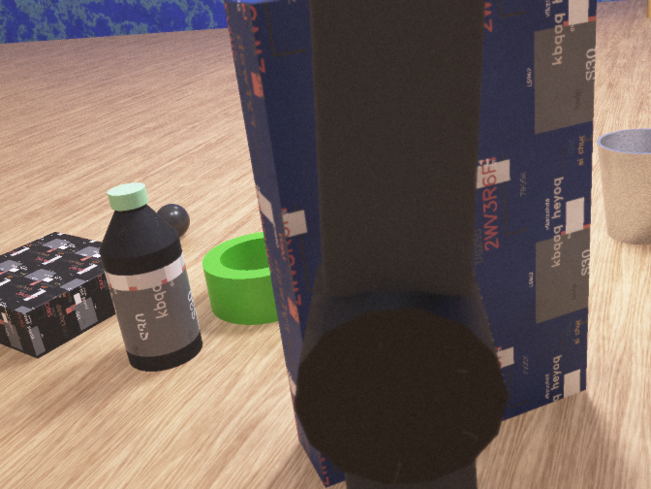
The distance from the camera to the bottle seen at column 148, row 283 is 23 in.
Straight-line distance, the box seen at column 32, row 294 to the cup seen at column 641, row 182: 23 in.
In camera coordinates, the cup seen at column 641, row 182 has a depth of 27 in.
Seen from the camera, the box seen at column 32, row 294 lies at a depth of 27 in.
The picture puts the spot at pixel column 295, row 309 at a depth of 16 in.
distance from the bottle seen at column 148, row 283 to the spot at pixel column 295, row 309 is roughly 8 in
